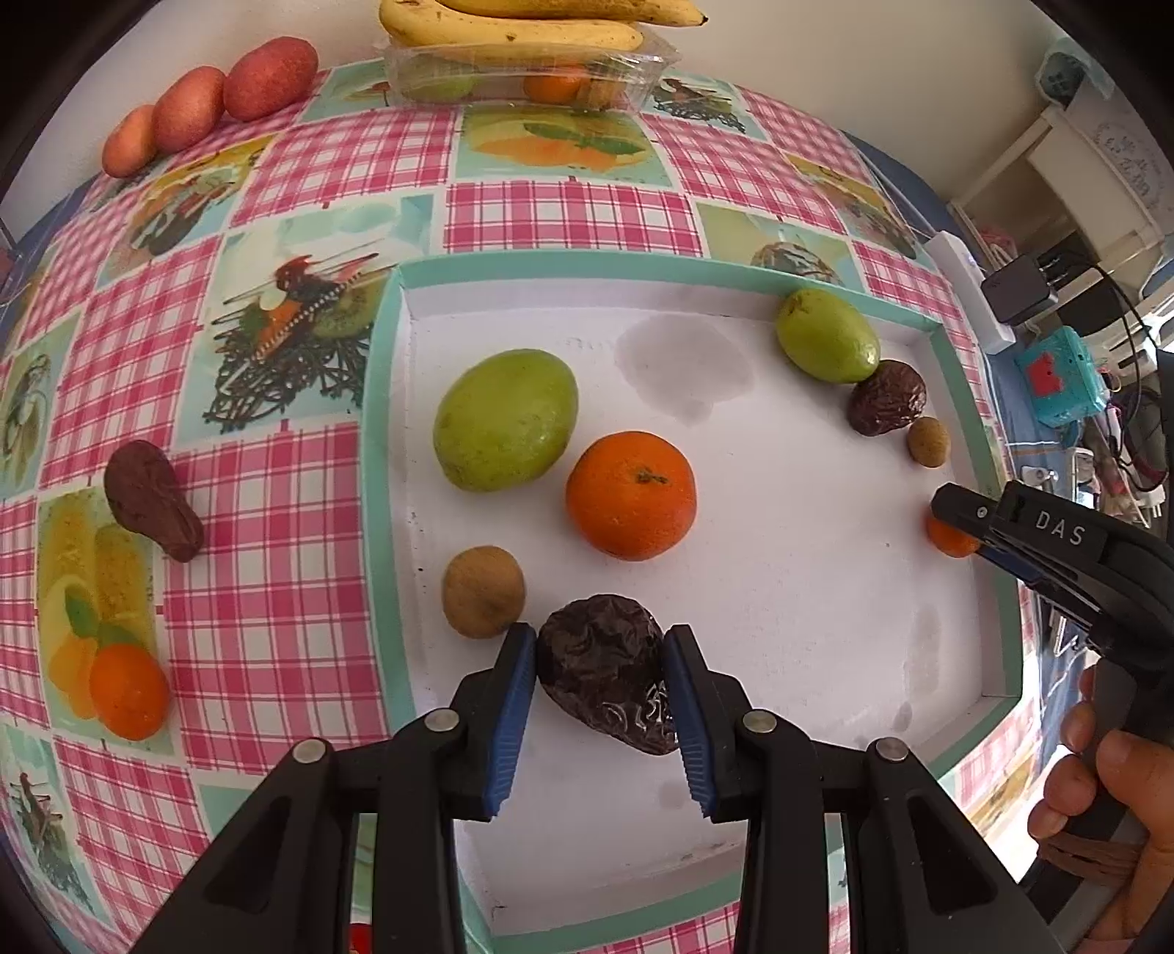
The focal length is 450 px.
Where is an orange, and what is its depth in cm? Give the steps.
Pixel: (629, 488)
Edges: (576, 463), (690, 528)
Apparent size = sqrt((690 - 576)^2 + (528 - 463)^2) = 131 px
Real size ≈ 3.8 cm
Distance = focal length * real size / apparent size = 450 * 3.8 / 131 = 13.1 cm
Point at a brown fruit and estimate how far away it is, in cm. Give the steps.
Pixel: (483, 594)
Edges: (483, 546), (483, 638)
Apparent size = 638 - 546 = 92 px
Real size ≈ 2.6 cm
Distance = focal length * real size / apparent size = 450 * 2.6 / 92 = 12.7 cm
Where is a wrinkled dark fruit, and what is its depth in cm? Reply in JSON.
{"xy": [601, 667], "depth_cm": 10.7}
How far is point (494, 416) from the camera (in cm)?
11.6
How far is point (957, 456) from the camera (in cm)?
20.1
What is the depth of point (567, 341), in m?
0.163
